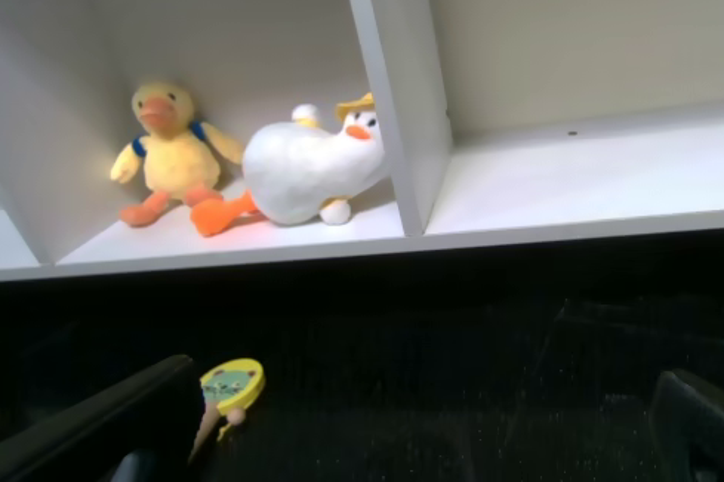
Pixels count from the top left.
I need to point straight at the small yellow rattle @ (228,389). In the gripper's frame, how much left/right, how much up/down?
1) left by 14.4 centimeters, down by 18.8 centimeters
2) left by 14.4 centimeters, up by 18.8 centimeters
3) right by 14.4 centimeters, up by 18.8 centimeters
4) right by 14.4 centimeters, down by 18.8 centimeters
1
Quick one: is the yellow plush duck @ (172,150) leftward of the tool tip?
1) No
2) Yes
2
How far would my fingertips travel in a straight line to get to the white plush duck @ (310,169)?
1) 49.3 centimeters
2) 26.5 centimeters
2
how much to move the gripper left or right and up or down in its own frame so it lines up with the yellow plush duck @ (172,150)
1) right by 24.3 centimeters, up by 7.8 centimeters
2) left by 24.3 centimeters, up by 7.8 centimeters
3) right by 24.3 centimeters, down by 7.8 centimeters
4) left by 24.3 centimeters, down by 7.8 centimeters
4
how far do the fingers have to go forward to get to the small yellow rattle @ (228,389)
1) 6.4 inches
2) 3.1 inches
1
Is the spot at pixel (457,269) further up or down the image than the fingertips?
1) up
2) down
1
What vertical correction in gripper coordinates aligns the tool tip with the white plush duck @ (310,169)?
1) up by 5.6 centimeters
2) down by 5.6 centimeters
2
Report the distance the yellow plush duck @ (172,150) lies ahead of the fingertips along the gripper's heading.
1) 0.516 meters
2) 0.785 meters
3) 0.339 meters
3
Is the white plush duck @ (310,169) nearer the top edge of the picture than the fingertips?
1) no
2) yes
2
